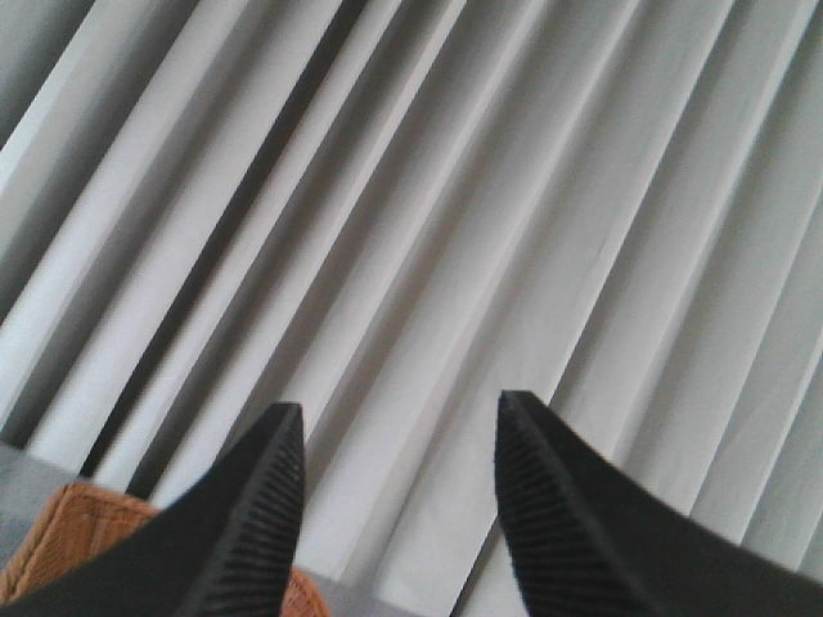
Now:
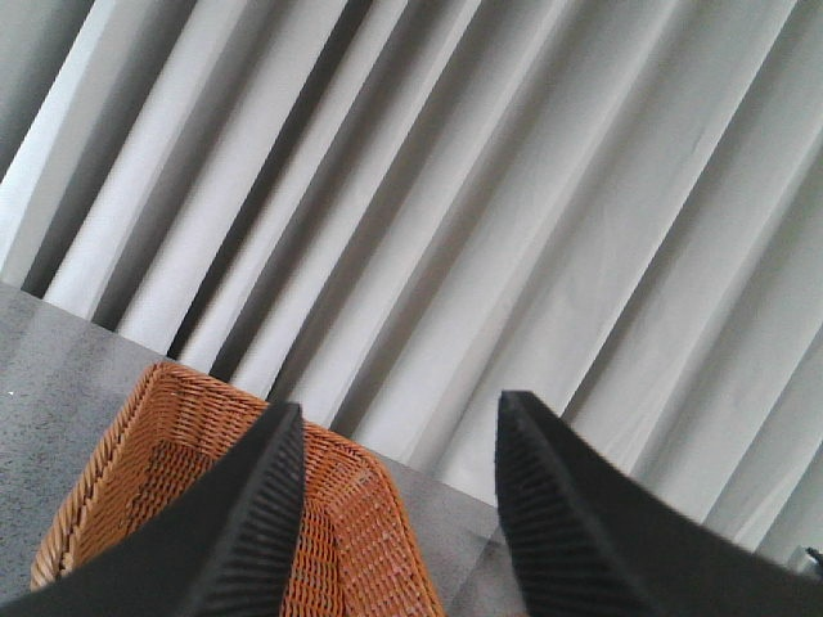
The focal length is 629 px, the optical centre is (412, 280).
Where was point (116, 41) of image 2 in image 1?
[42, 154]
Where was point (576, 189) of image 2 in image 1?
[499, 288]
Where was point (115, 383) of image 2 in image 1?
[20, 506]
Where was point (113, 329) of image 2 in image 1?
[23, 445]
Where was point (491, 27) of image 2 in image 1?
[413, 142]
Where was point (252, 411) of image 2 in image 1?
hidden
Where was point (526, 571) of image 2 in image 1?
on the gripper
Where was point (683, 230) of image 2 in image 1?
[600, 325]
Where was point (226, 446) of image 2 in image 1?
hidden
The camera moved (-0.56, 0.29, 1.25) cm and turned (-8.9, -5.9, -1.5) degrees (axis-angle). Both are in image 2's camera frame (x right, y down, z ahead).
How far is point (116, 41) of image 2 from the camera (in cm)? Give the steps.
In image 1: (42, 154)
Lens distortion: small
With the camera's turn undone = (42, 154) rotated by (8.9, 5.9, 1.5) degrees = (115, 49)
Shift in y = 49 - 41 = 8 px, too small to triangulate
Depth by eye ~ 65.2 cm
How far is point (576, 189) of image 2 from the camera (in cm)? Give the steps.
In image 1: (499, 288)
Lens distortion: small
With the camera's turn undone = (499, 288) rotated by (8.9, 5.9, 1.5) degrees = (569, 192)
Shift in x = 569 - 576 = -7 px, too small to triangulate
Depth by eye ~ 79.7 cm
